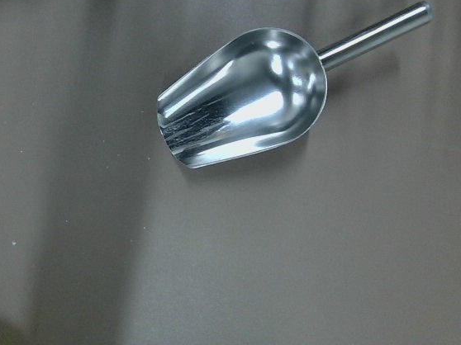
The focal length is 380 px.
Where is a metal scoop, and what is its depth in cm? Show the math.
Position in the image: (243, 110)
Opposite edges: (266, 28), (321, 111)
Apparent size = √((321 - 266)² + (111 - 28)²) = 100 px
Physical size ≈ 8.4 cm
Depth = focal length × physical size / apparent size = 380 × 8.4 / 100 = 31.9 cm
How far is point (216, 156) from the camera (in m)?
0.334
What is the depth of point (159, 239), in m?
0.349
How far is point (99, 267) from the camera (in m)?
0.348
